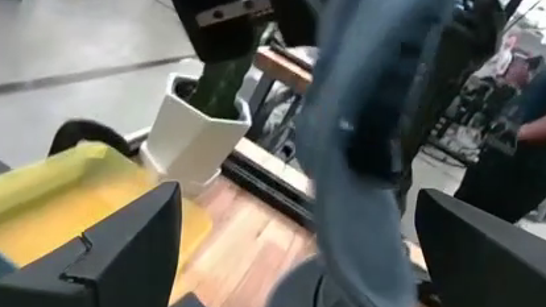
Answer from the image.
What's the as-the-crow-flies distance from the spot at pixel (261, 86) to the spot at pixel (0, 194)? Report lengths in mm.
1663

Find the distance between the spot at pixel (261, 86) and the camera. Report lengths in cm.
204.3

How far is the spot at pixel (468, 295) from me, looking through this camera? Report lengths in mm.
87

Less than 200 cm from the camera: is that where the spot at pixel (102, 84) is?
nope

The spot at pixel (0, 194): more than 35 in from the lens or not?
nope

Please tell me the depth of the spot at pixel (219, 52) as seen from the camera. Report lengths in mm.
299

